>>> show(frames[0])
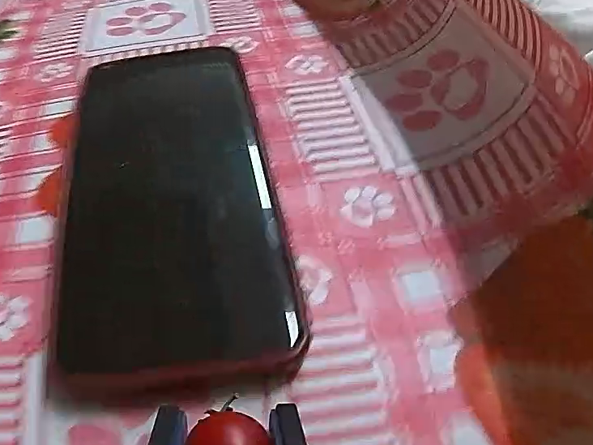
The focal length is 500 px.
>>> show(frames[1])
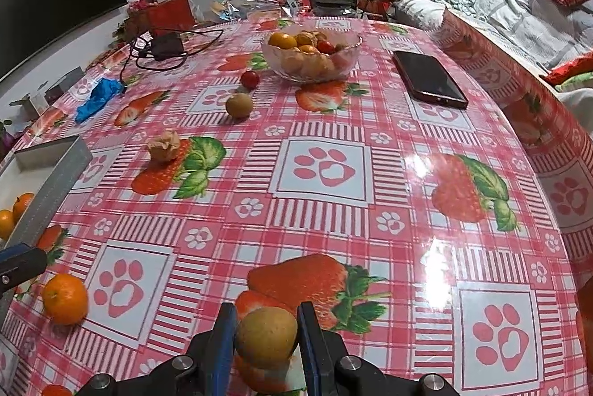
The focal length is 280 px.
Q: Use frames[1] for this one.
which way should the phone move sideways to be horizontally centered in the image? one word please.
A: left
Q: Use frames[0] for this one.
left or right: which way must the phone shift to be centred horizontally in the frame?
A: right
